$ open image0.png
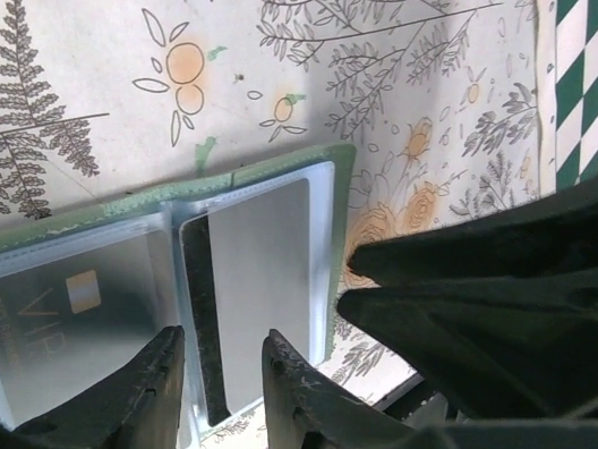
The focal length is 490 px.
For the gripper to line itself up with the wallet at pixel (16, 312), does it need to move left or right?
left
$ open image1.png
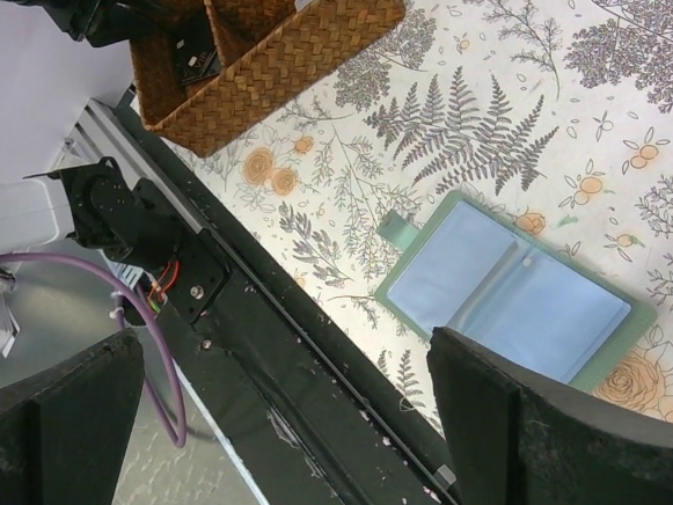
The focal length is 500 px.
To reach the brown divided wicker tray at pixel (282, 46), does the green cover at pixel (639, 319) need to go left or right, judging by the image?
left
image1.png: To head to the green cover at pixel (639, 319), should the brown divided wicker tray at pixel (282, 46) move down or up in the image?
down
